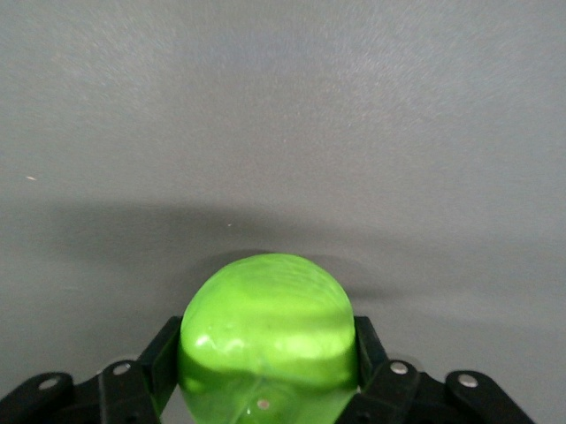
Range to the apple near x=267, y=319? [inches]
4.9 in
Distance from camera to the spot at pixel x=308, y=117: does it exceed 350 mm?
No
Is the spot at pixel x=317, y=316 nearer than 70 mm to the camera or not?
No
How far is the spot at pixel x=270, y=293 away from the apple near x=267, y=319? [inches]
0.4 in
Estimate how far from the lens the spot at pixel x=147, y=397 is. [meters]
0.093 m
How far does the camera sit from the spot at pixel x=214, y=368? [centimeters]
12.0 cm
